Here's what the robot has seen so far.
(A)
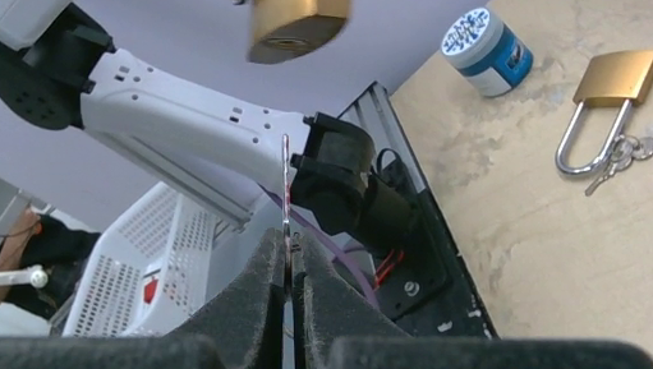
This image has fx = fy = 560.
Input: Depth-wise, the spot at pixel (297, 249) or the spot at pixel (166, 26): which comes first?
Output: The spot at pixel (297, 249)
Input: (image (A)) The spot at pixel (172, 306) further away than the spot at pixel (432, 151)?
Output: Yes
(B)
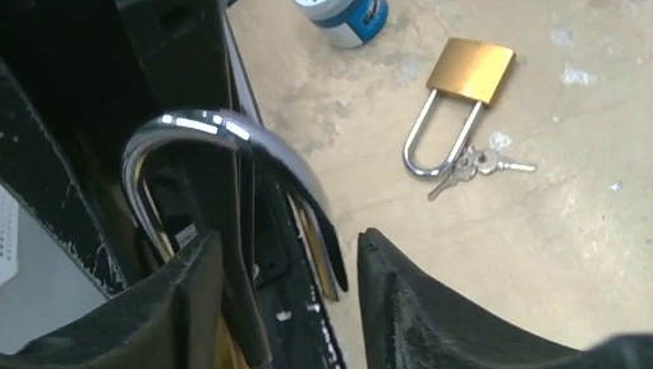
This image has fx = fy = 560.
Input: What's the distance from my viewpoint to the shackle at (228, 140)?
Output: Around 12.4 cm
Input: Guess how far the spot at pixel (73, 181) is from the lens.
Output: Around 13.5 cm
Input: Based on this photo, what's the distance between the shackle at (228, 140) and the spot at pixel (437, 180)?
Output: Around 33.0 cm
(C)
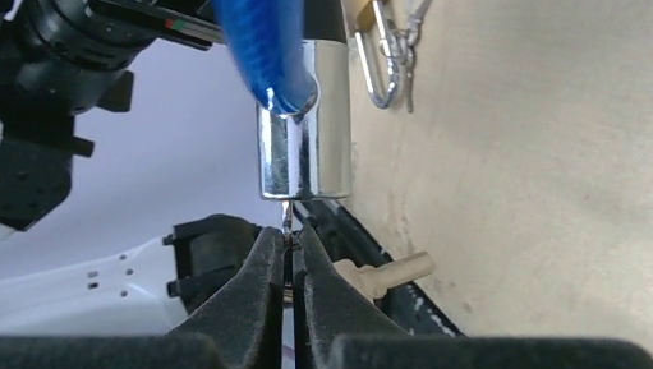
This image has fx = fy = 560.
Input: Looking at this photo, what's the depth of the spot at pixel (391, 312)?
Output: Around 41.8 cm
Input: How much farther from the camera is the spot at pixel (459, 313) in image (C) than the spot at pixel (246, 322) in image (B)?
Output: 16.9 cm
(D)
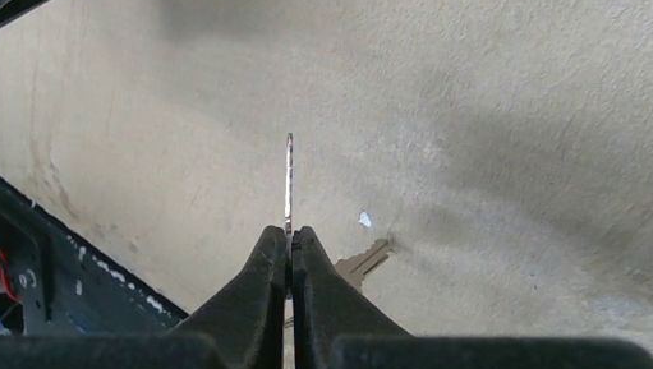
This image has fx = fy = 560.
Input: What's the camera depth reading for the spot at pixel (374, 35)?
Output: Around 17.6 cm
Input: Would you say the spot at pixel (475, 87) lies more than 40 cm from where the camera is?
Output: No
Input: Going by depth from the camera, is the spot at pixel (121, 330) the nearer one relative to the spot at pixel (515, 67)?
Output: No
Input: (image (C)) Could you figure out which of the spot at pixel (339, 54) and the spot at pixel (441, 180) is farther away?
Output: The spot at pixel (441, 180)
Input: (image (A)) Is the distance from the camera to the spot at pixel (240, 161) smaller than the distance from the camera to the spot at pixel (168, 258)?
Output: Yes
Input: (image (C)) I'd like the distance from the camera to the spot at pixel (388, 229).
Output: Around 42.1 cm
